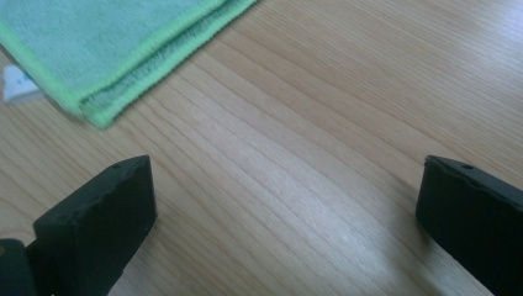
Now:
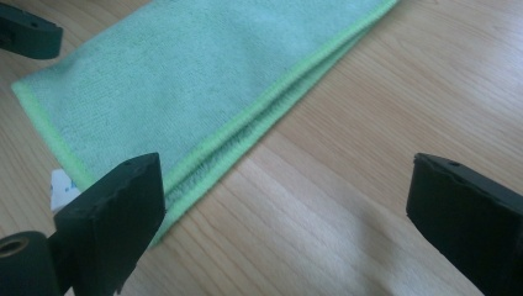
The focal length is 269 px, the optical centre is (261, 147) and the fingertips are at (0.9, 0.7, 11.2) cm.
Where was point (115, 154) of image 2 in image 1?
[68, 47]
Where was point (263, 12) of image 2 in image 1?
out of view
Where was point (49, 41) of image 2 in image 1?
out of view
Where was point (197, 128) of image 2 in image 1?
[152, 20]
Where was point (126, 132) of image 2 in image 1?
[80, 29]
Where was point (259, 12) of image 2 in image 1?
out of view
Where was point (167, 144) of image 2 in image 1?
[120, 35]
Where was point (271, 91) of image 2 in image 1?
out of view
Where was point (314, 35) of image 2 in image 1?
out of view
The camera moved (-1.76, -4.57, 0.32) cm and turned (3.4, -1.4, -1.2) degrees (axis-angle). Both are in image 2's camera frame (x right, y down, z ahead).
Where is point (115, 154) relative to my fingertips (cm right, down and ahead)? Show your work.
Same point in image 1: (68, 47)
Lens distortion: small
Without the rotation = (68, 47) rotated by (-3.4, 1.4, 1.2) degrees = (83, 63)
Disparity in y = 63 - 154 = -91 px
Pixels from centre = 63 - 147 = -84 px
Depth = (focal length × move down - pixels from centre × move ahead) / disparity = (269 × (-4.57) - (-84) × 0.32) / (-91) = (-1229.33 - (-26.88)) / (-91) = -1202.45 / (-91) = 13.2 cm
Right of the camera = (x - centre x) × depth / focal length = (115 - 261) × 13.2 / 269 = -7.2 cm
Down from the camera = (y - centre y) × depth / focal length = (154 - 147) × 13.2 / 269 = 0.3 cm
From the fingertips = (right, down, depth) - fingertips = (-7.2, 0.3, 13.2) - (0.9, 0.7, 11.2) = (-8.1, -0.4, 2.0) cm
Is that point where the fingertips would close? no
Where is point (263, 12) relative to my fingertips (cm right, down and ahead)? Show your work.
Same point in image 1: out of view, so can't triangulate
Estimated depth ≈ 17.1 cm
Right of the camera = (x - centre x) × depth / focal length = (263 - 261) × 17.1 / 269 = 0.1 cm
Down from the camera = (y - centre y) × depth / focal length = (12 - 147) × 17.1 / 269 = -8.6 cm
From the fingertips = (right, down, depth) - fingertips = (0.1, -8.6, 17.1) - (0.9, 0.7, 11.2) = (-0.8, -9.3, 5.9) cm
Is that point where the fingertips would close? no
